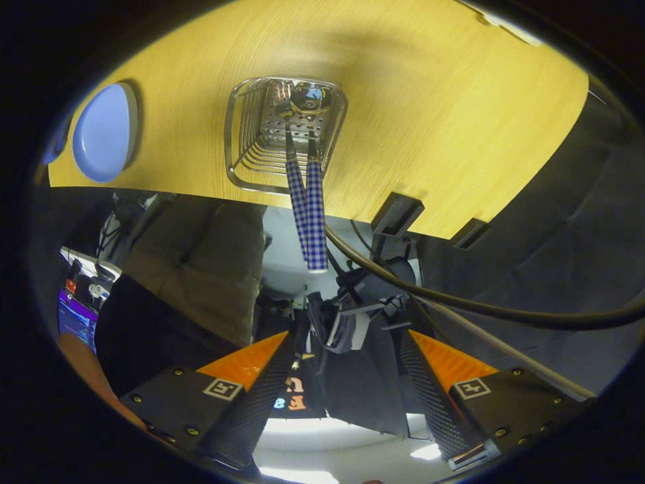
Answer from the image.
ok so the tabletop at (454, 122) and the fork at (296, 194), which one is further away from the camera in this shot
tabletop
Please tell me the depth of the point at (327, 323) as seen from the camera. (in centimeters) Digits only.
99.8
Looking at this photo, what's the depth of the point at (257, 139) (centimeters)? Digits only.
21.6
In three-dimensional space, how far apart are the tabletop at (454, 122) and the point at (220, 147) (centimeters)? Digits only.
28.3
